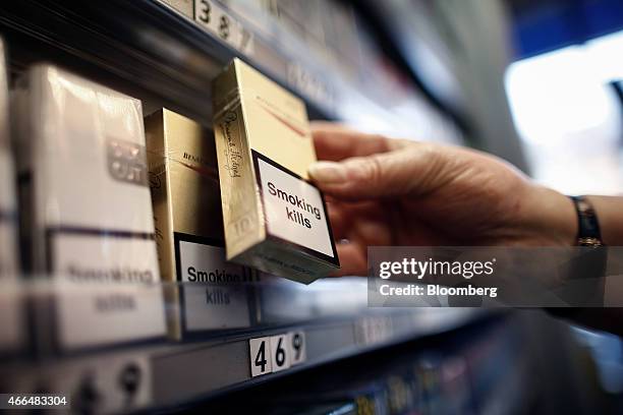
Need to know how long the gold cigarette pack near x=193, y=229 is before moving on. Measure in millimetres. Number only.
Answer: 86
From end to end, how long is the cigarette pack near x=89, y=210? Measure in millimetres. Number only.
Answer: 85
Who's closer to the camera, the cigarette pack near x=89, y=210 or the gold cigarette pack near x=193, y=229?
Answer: cigarette pack
